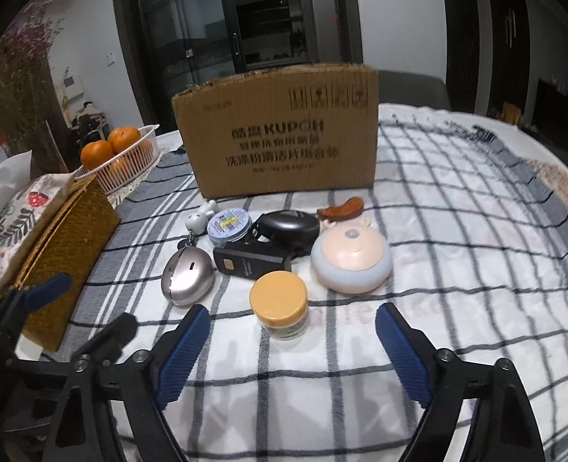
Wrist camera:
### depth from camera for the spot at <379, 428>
Around 10.6 cm.

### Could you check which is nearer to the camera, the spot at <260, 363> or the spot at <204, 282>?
It looks like the spot at <260, 363> is nearer.

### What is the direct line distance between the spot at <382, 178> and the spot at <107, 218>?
I'd say 41.7 cm.

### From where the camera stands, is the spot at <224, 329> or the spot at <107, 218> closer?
The spot at <224, 329> is in front.

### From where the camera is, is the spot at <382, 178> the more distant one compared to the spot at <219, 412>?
yes

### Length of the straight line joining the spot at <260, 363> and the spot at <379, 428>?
Best guess: 9.8 cm.

